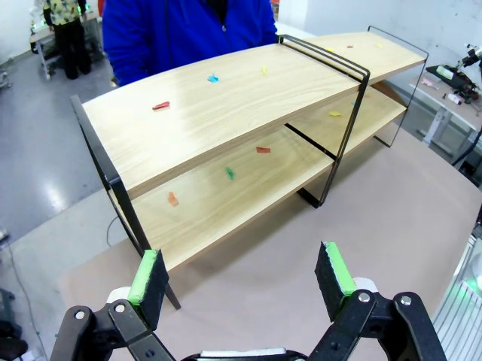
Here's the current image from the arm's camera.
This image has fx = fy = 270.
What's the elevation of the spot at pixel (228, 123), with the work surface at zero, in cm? 34.0 cm.
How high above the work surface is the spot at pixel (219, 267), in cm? 0.0 cm.
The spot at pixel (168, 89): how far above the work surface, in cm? 33.9 cm.
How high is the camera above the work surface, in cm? 52.2 cm.
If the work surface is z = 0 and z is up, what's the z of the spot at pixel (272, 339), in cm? 0.0 cm.
